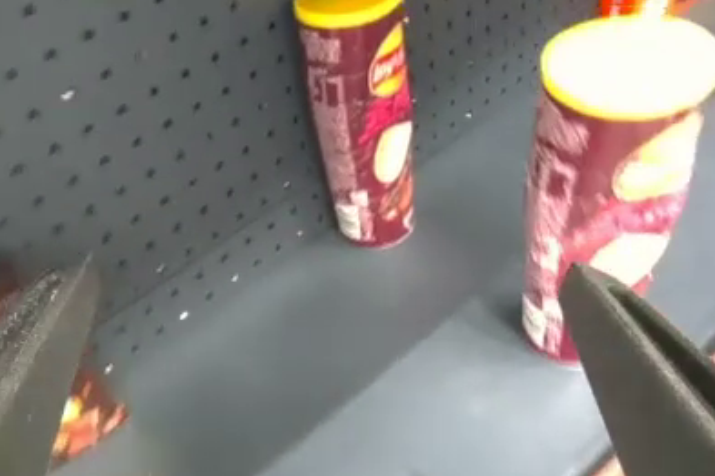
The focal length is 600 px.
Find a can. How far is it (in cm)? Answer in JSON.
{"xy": [348, 8], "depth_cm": 36.0}
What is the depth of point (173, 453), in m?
0.424
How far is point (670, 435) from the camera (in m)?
0.085
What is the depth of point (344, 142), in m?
0.433
